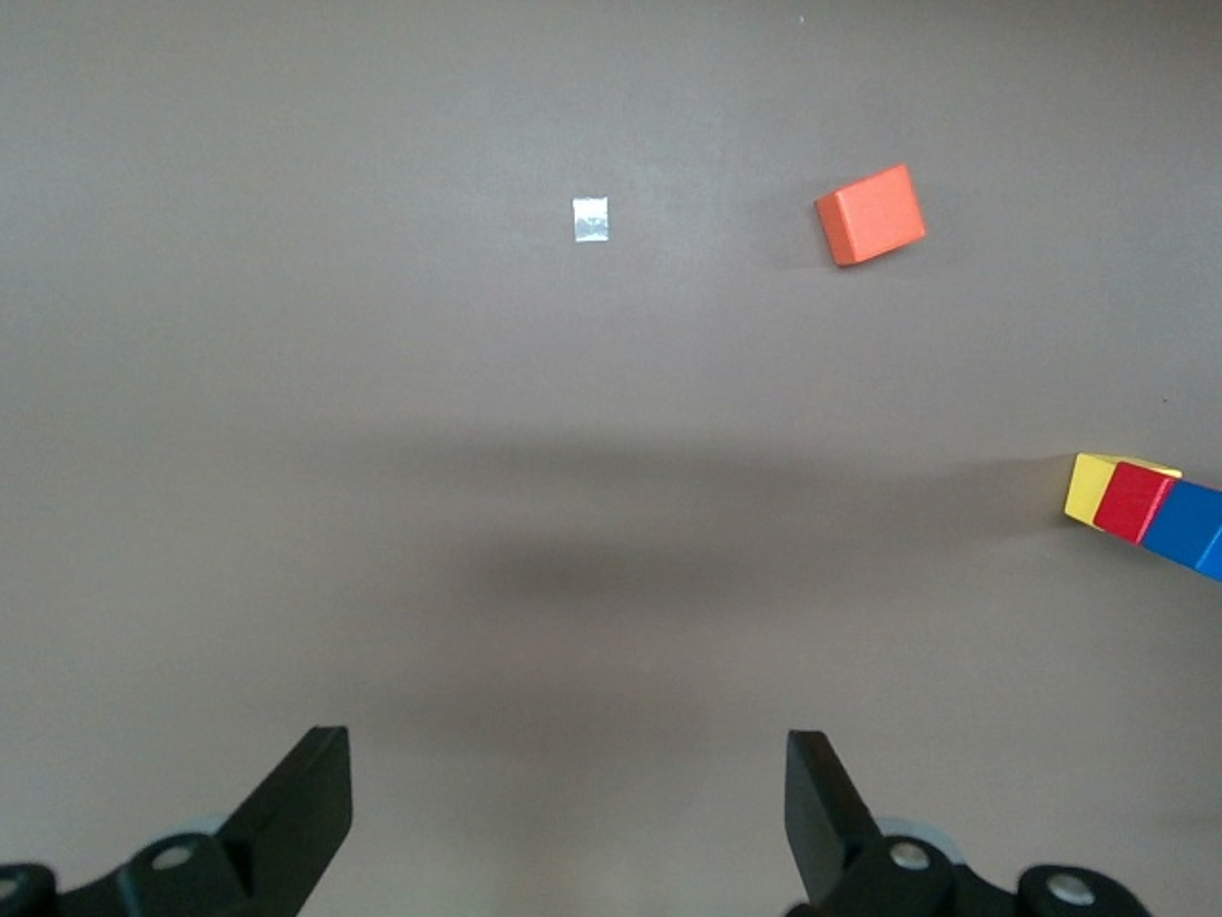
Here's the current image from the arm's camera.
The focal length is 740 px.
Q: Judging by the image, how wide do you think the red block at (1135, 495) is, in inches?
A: ~1.5 inches.
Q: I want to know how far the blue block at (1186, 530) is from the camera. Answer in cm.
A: ~46.0 centimetres.
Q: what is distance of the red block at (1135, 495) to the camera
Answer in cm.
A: ~49.9 centimetres.
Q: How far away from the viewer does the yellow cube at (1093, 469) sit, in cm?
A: ~55.0 centimetres.
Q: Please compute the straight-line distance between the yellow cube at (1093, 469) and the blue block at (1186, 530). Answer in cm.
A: ~9.8 centimetres.
